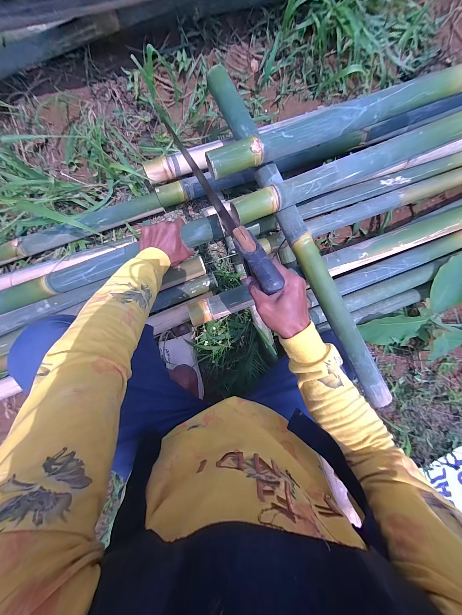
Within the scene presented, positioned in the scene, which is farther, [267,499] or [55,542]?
[267,499]

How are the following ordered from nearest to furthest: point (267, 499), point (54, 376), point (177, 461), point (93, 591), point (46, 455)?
point (93, 591) < point (46, 455) < point (267, 499) < point (54, 376) < point (177, 461)

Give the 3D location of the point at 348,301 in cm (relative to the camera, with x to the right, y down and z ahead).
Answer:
(33.1, -1.8, 61.1)

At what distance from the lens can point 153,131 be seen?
24.65 inches

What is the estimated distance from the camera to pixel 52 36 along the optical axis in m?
0.510

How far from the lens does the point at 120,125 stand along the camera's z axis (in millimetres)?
614

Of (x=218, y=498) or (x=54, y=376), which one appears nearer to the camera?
(x=218, y=498)

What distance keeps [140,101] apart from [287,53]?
44.3 cm

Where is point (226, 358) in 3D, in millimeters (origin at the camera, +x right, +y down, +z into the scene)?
(-15, 157, 676)

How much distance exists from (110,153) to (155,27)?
1.188ft

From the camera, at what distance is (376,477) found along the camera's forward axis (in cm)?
25.9

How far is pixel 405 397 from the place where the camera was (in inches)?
28.83

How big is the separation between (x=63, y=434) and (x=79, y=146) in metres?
0.742

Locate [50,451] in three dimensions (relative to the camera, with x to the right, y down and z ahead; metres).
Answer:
(-0.144, 0.115, 0.173)

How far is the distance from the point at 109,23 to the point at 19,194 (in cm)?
47.3

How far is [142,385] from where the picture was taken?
398mm

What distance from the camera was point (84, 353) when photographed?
9.83 inches

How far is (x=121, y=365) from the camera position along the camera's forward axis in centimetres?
27.3

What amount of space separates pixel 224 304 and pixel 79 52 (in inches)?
30.96

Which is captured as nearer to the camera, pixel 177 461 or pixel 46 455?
pixel 46 455

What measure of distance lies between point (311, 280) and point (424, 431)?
0.719 m

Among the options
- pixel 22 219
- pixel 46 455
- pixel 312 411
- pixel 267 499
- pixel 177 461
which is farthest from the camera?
pixel 22 219

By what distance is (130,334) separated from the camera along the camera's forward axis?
12.38 inches
